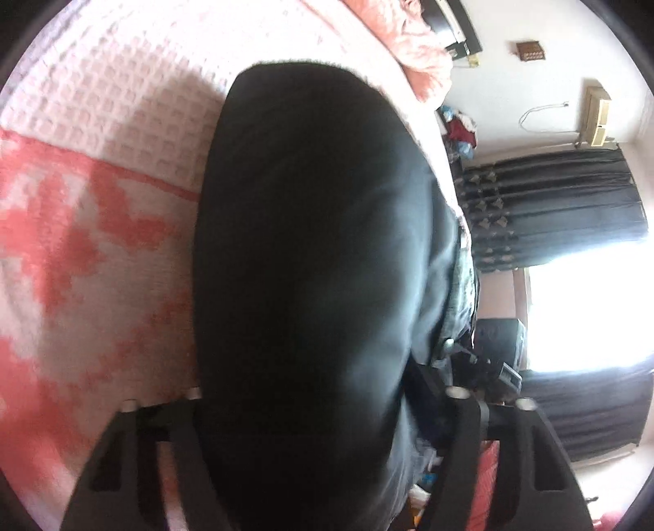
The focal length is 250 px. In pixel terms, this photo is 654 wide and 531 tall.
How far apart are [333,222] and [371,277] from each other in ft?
0.071

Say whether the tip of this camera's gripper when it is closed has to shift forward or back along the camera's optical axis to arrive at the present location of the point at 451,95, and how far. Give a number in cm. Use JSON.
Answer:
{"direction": "forward", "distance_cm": 142.0}

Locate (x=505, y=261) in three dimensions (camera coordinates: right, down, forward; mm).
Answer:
(1778, -175, 2053)

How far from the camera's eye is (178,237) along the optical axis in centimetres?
10.3

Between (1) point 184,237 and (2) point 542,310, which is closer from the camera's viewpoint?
(1) point 184,237

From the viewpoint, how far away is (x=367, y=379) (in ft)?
0.252

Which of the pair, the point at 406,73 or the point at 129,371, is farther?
the point at 406,73

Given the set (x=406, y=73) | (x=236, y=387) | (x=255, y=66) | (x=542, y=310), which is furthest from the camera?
(x=542, y=310)

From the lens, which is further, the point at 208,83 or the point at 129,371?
the point at 208,83

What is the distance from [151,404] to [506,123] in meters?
2.932

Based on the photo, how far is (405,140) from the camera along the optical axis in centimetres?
9.8

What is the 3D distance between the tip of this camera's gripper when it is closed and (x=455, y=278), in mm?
103

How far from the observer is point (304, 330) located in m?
0.074

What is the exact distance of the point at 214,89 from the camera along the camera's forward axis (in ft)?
0.379

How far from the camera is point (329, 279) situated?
77 mm

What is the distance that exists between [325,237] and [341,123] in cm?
4.7

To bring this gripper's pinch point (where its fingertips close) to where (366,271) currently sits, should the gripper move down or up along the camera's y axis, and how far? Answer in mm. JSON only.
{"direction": "up", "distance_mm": 37}

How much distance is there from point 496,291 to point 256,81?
8.753 feet

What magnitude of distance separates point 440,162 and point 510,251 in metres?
1.934

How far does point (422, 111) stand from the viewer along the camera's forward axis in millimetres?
734

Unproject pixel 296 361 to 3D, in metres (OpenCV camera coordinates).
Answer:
(-0.009, 0.024, 0.071)

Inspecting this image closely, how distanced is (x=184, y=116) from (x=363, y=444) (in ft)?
0.573

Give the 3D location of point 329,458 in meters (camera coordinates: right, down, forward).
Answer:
(0.001, 0.056, 0.064)

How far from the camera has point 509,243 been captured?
2039 millimetres

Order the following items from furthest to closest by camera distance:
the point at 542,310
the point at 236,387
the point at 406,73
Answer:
the point at 542,310 > the point at 406,73 > the point at 236,387

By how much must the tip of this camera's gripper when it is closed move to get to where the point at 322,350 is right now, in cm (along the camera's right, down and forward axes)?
(-0.1, -1.3, -5.7)

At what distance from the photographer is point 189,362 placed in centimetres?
10.2
